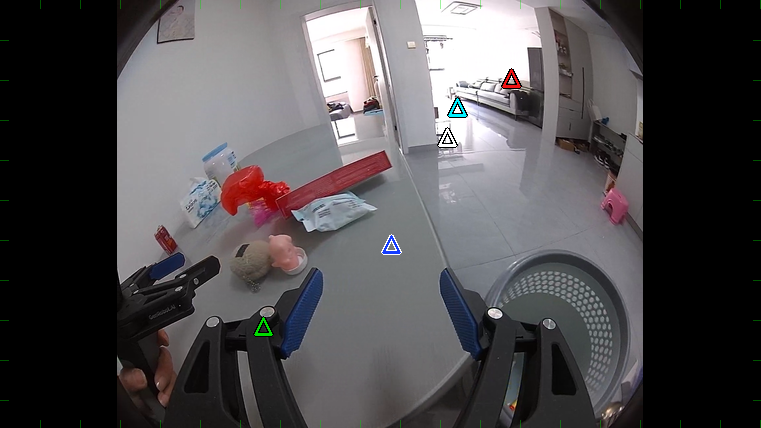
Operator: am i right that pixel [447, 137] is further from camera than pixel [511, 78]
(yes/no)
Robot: No
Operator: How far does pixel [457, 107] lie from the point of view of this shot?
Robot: Pixel [457, 107] is at a depth of 4.336 meters.
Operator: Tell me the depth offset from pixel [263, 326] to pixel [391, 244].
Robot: Along the optical axis, pixel [391, 244] lies beyond pixel [263, 326] by 0.195 meters.
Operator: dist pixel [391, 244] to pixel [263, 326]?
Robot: Pixel [263, 326] lies at a distance from pixel [391, 244] of about 0.204 meters.
